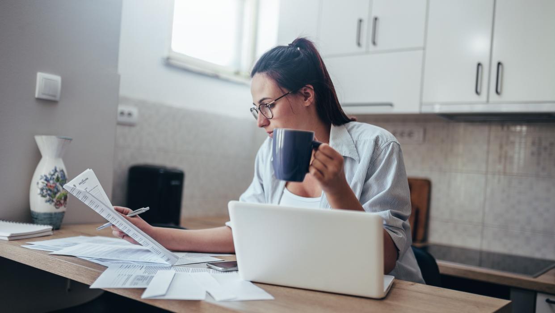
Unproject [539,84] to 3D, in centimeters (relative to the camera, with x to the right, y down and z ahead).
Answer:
(107, -29, 188)

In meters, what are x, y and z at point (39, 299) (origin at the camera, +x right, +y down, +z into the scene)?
(-0.80, 0.48, 1.55)

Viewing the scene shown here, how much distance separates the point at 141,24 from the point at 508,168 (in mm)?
1908

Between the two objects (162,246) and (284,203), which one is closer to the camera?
(162,246)

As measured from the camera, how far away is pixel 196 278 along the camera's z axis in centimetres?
90

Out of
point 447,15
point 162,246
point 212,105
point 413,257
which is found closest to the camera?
point 162,246

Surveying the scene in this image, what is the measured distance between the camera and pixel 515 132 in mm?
2230

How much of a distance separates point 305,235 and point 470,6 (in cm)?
168

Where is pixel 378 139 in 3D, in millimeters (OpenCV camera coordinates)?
(276, -45, 1259)

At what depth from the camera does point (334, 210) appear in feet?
2.52

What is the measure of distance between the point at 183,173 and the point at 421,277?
127 centimetres

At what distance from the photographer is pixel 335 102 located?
1.41 meters

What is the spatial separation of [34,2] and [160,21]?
85 centimetres

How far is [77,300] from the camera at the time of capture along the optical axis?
167 centimetres

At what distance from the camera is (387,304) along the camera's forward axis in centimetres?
81

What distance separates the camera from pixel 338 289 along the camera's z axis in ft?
2.76

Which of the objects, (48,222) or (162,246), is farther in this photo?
(48,222)

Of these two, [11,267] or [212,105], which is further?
[212,105]

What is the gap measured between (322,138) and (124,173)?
1159mm

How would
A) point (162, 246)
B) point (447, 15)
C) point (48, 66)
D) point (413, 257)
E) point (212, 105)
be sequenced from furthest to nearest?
point (212, 105) → point (447, 15) → point (48, 66) → point (413, 257) → point (162, 246)

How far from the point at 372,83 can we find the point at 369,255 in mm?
1596

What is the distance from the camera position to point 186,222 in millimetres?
2318

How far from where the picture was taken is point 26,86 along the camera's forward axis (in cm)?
152
